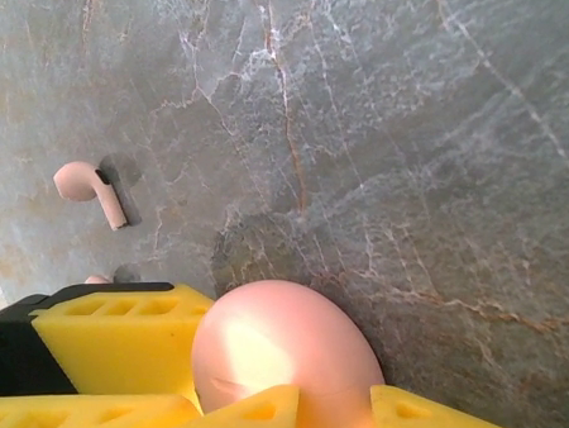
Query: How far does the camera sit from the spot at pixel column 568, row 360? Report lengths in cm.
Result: approximately 6.7 cm
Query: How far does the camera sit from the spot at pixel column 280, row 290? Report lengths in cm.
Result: approximately 10.8 cm
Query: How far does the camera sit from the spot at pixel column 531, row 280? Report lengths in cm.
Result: approximately 6.8 cm
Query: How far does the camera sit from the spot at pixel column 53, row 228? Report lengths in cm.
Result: approximately 30.0 cm
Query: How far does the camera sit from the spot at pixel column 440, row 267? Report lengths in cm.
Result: approximately 8.1 cm
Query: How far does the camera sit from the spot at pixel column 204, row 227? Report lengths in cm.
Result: approximately 14.6 cm
